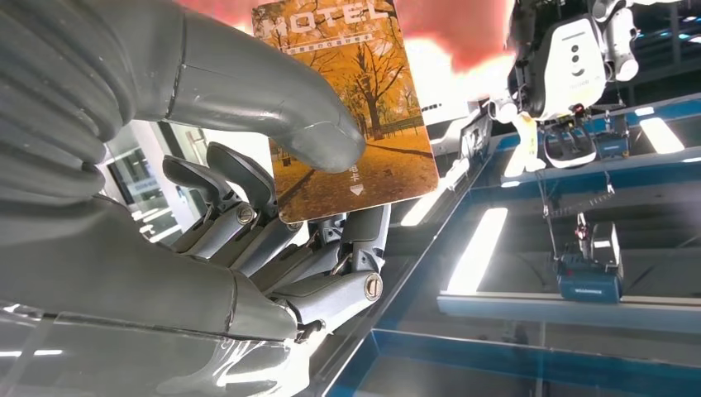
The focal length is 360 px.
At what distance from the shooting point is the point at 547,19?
1.51 metres

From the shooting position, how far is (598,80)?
59.29 inches

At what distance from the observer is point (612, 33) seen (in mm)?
1575

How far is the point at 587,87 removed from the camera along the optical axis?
1.51 metres

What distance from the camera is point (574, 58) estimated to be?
58.02 inches
